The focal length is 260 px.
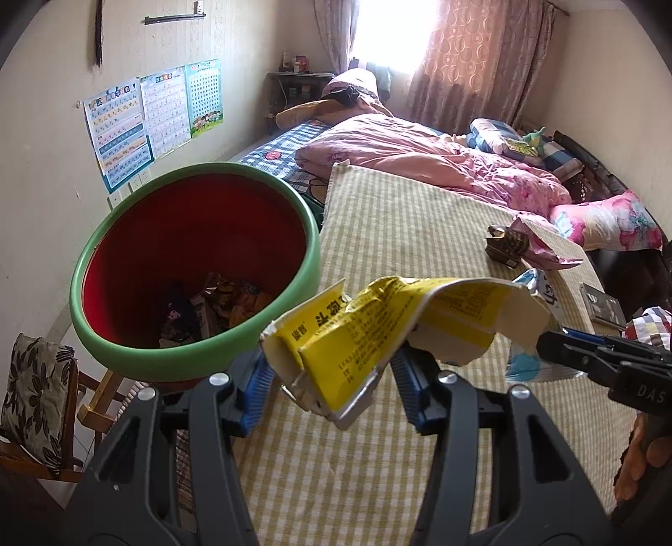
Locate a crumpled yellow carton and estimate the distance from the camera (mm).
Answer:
[378, 323], 94 mm

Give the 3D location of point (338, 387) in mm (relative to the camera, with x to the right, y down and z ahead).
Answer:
(1, 41, 79)

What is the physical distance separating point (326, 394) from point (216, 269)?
0.315 m

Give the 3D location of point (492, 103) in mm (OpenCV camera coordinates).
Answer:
(1607, -1637, 1892)

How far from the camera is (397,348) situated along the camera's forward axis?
89mm

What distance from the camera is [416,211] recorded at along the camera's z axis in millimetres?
332

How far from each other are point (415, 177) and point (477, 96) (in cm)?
206.6

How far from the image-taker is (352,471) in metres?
0.129

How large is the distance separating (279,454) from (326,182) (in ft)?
3.186

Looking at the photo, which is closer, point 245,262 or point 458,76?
point 245,262

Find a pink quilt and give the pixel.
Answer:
(419, 156)

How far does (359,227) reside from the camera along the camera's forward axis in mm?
293

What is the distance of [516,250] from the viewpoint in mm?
267

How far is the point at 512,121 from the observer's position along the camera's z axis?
1.878 m

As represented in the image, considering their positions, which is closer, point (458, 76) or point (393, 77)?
point (458, 76)

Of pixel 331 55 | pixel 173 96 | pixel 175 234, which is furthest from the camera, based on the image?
pixel 331 55

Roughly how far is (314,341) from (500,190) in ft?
4.241

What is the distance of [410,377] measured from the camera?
7.9 centimetres

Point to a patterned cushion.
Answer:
(38, 395)

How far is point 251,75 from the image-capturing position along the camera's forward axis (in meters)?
1.814
